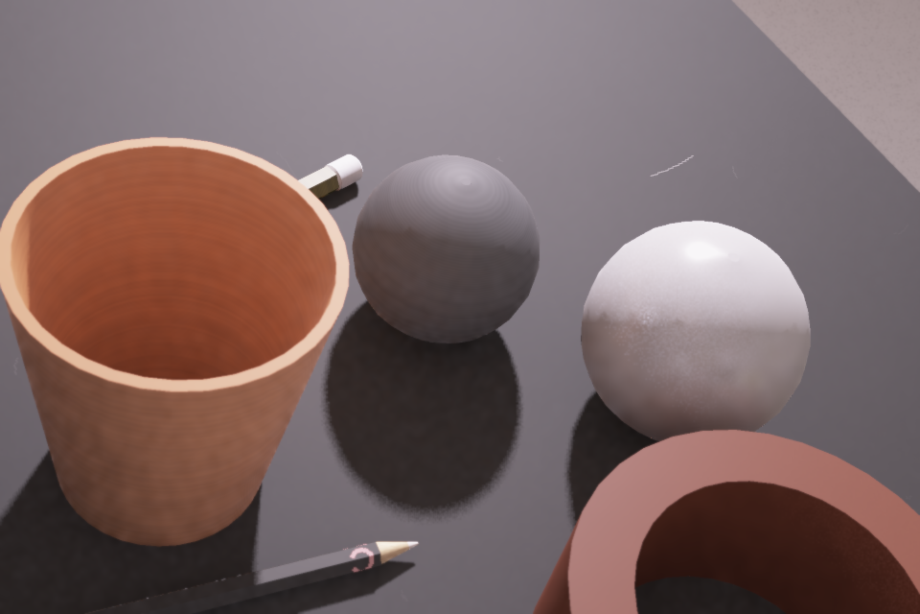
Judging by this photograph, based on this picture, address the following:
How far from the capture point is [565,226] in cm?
47.4

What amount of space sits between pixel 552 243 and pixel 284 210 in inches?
5.65

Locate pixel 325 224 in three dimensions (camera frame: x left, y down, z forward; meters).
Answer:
(0.033, -0.020, 0.335)

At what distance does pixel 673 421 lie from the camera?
38.4 centimetres

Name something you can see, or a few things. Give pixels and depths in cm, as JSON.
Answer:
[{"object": "ball", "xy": [695, 331], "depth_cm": 37.2}]

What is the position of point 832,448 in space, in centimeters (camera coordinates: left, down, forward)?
(-11.7, 4.5, 43.2)

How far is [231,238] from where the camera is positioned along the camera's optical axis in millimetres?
359

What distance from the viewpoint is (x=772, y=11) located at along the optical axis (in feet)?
7.00

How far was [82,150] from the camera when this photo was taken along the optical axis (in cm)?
45.0

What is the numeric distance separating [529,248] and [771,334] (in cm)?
7.4

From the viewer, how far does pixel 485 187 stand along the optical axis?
394 millimetres

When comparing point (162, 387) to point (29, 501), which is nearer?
point (162, 387)

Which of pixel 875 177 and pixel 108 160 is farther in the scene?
pixel 875 177

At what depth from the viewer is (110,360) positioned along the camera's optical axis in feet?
1.24

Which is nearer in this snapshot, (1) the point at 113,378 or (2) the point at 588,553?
(1) the point at 113,378

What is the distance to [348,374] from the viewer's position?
1.348 feet

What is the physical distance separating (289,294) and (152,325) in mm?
48

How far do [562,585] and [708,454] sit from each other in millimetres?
57
